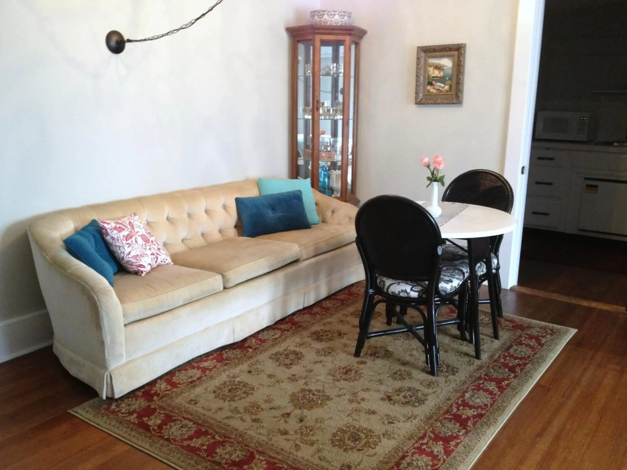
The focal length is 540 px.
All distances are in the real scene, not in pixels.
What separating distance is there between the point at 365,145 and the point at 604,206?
104 inches

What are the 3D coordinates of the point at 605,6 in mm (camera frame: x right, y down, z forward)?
(2958, -2318, 5480)

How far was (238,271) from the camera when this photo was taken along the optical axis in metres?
3.04

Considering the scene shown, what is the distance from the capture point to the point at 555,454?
215 centimetres

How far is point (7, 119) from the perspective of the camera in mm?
2820

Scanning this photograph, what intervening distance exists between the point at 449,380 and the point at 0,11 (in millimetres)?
2912

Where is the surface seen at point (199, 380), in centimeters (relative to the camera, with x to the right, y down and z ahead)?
(-57, 72, 269)

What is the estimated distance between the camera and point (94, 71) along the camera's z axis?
3156mm

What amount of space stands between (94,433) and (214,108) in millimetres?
2470

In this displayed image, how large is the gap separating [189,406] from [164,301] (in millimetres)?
520

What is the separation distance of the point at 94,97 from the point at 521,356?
285 centimetres

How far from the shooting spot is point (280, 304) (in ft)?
11.1

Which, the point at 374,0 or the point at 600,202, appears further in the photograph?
the point at 600,202

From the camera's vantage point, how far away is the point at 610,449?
2191 mm

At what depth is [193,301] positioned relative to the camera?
9.29 ft

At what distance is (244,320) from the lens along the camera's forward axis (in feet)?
10.2

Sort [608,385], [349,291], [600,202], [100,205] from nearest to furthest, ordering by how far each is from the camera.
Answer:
[608,385] → [100,205] → [349,291] → [600,202]

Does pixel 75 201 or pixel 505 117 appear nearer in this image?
pixel 75 201

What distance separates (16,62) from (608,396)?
11.2 ft

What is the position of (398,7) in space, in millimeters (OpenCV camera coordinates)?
(689, -1834, 4363)

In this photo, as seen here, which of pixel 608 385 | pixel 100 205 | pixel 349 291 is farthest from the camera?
pixel 349 291

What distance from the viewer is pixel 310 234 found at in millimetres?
3746

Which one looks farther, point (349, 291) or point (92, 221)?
point (349, 291)
